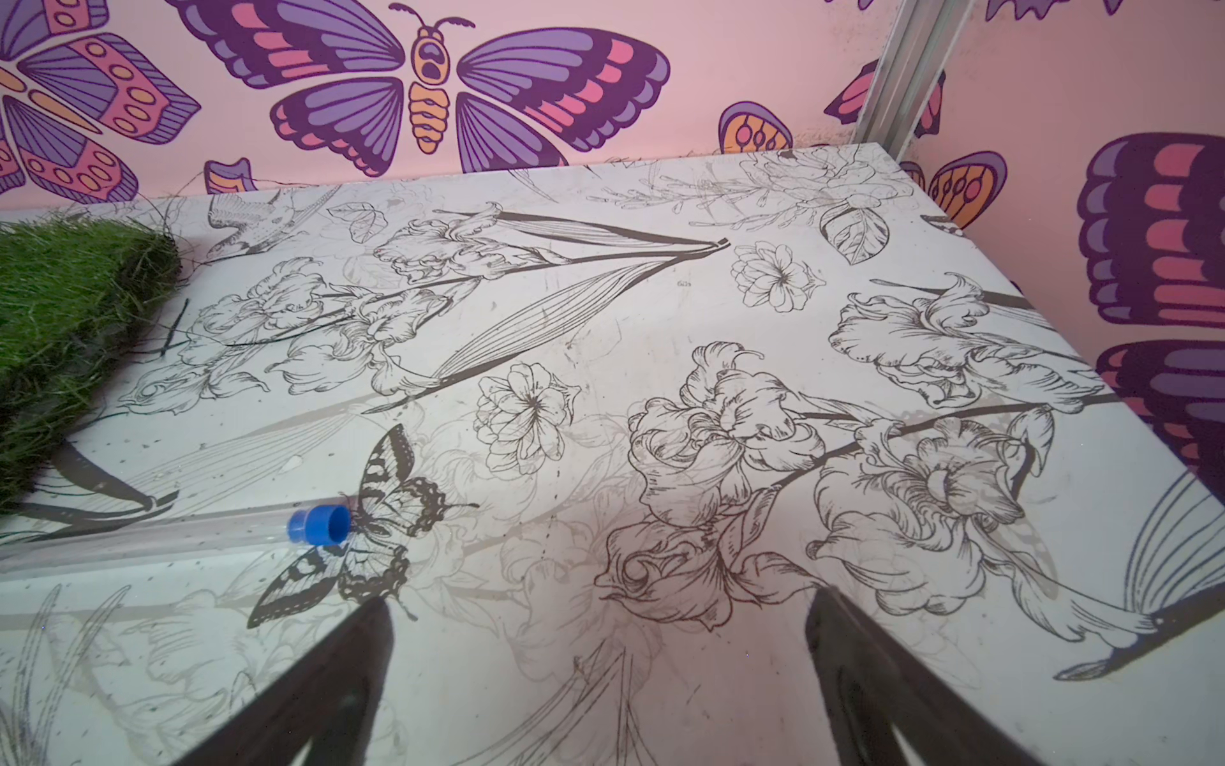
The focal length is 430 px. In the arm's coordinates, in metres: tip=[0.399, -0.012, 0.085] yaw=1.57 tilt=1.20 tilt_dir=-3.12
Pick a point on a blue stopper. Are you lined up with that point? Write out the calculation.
Blue stopper: pixel (321, 525)
Where the gripper would land if it went straight down: (615, 685)
Error right in the picture ≈ -0.122 m
Error up in the picture ≈ 0.050 m
Picture right, in the arm's axes = (cos(yaw), sin(yaw)) = (cos(1.57), sin(1.57)) = (0.001, 1.000)
Picture up, in the arm's axes = (-sin(yaw), cos(yaw)) = (-1.000, 0.001)
Move = error right × picture right + error up × picture up = -0.122 × (0.001, 1.000) + 0.050 × (-1.000, 0.001) = (-0.050, -0.122) m
Target = tip + move = (0.399, -0.012) + (-0.050, -0.122) = (0.349, -0.134) m
Length of the move = √((-0.050)² + (-0.122)²) = 0.132 m
Lined up (within 0.02 m)? 0.132 ≥ 0.02, so no
